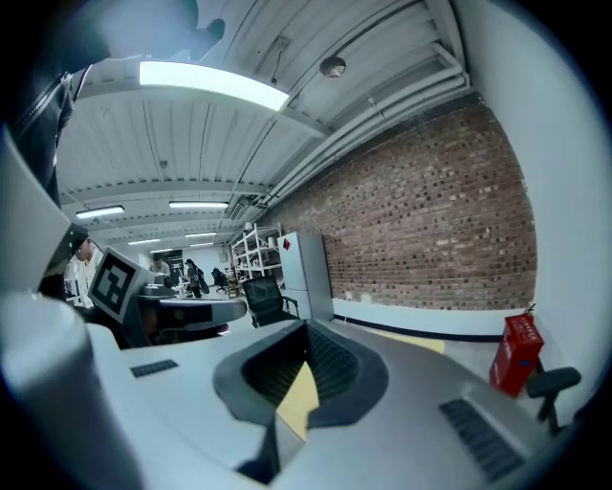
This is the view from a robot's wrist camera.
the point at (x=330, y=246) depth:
90 inches.
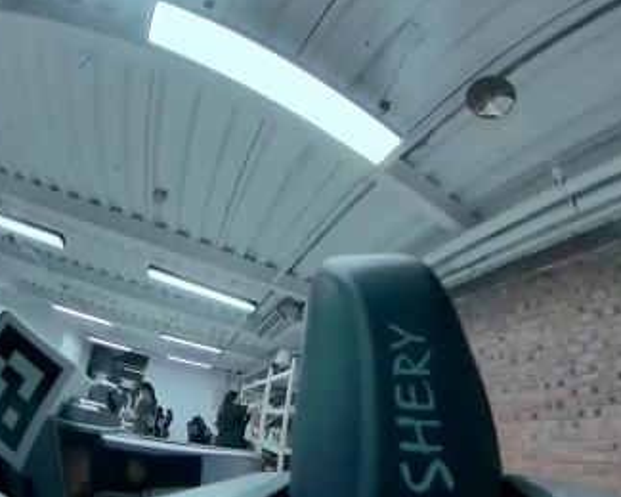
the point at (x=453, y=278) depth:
79 inches.
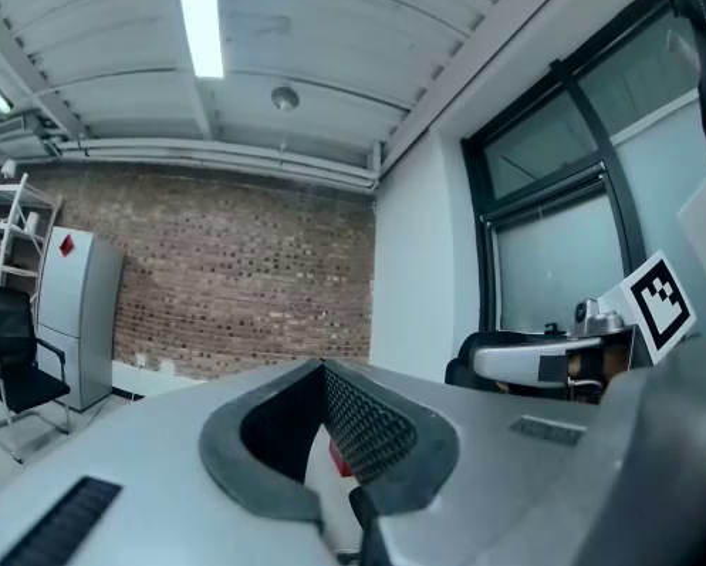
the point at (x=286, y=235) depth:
80 inches.
